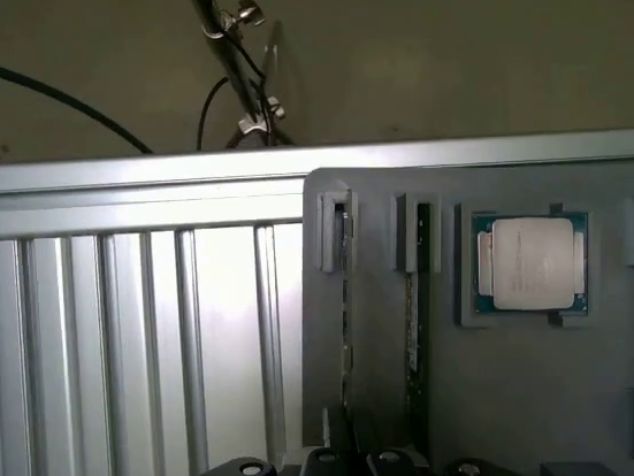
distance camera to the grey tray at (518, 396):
8.6 inches.
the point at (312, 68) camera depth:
42.8 inches.
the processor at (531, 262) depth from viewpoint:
8.1 inches.
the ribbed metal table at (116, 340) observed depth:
8.9 inches.
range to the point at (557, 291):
8.1 inches.
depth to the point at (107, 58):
42.6 inches.
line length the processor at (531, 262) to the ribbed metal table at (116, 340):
8.0 inches.
